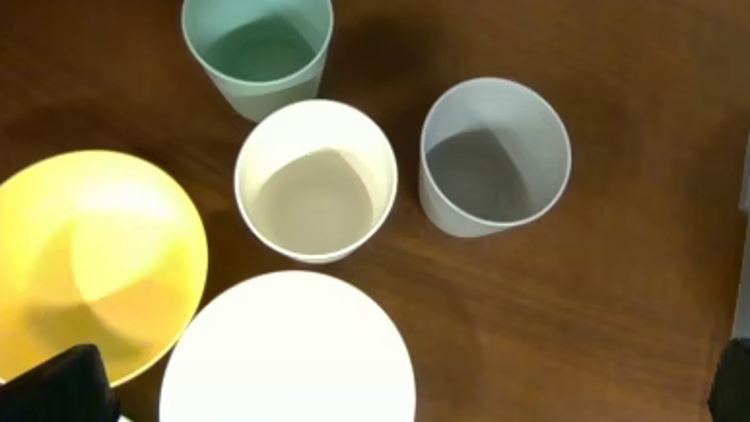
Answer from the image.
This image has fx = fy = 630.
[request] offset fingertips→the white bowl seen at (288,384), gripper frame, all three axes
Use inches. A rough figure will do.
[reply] 3 left, 7 down and 7 forward
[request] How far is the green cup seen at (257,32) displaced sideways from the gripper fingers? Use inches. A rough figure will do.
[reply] 4 left
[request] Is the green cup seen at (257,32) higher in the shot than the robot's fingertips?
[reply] yes
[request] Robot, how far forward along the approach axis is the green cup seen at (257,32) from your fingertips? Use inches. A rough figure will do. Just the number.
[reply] 12
